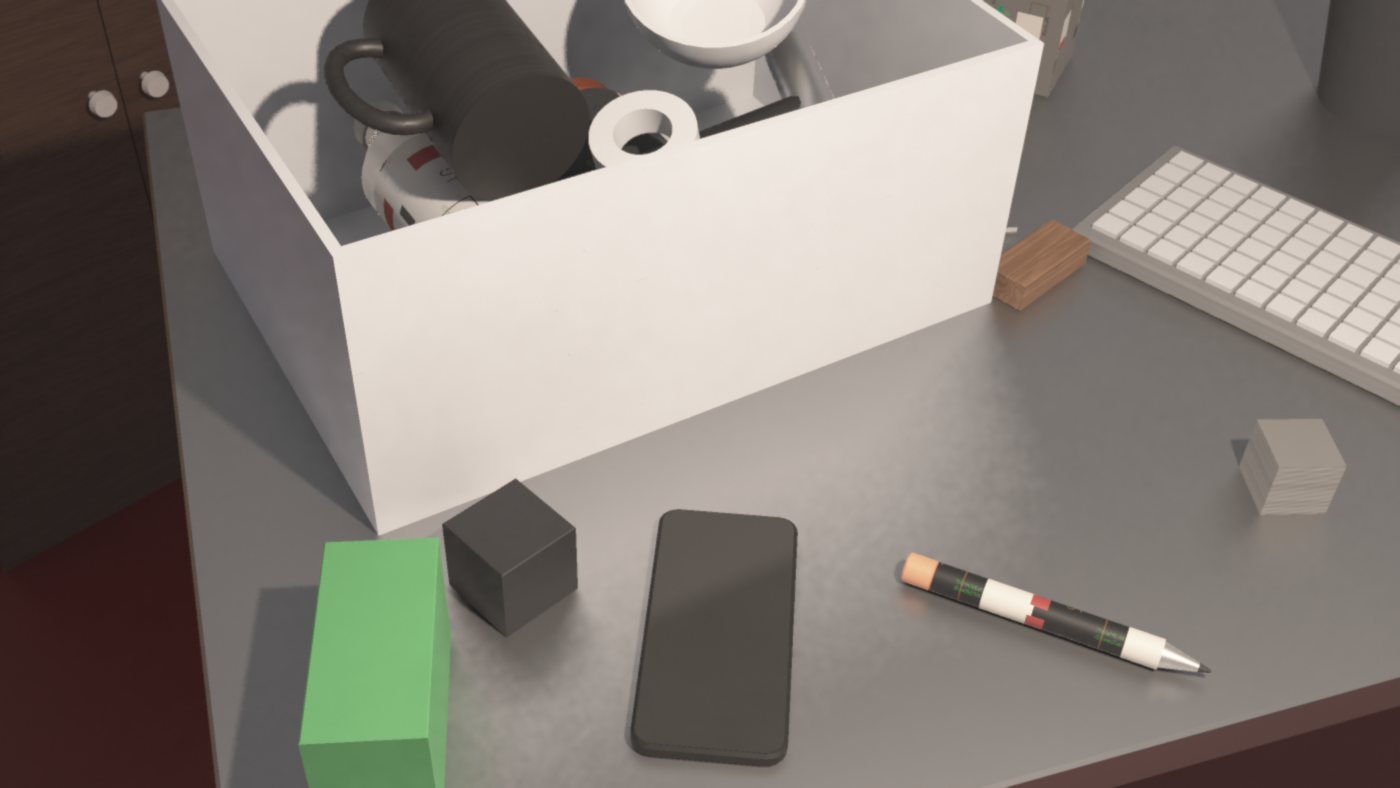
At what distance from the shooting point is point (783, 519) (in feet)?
2.46

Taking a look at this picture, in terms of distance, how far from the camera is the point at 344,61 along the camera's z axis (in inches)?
30.02

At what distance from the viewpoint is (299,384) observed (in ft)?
2.63

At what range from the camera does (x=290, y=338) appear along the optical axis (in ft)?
2.56

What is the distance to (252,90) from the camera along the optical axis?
85.3 cm

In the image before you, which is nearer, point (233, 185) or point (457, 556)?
point (457, 556)

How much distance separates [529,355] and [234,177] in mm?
183

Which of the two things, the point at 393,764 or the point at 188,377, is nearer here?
the point at 393,764

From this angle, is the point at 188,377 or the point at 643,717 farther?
the point at 188,377

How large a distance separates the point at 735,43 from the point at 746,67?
21.5 centimetres

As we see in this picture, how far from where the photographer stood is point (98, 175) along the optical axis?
1.66 m

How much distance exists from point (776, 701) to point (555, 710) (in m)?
0.10

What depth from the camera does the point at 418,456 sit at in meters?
0.73

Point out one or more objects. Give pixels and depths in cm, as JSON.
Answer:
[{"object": "mug", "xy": [469, 91], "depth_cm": 72.0}]

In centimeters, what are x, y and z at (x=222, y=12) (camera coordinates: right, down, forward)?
(-25.5, -20.3, 81.6)

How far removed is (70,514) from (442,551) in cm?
130.8

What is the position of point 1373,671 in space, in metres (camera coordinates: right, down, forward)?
(0.310, 0.128, 0.704)

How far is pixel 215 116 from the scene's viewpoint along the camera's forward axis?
0.76 metres
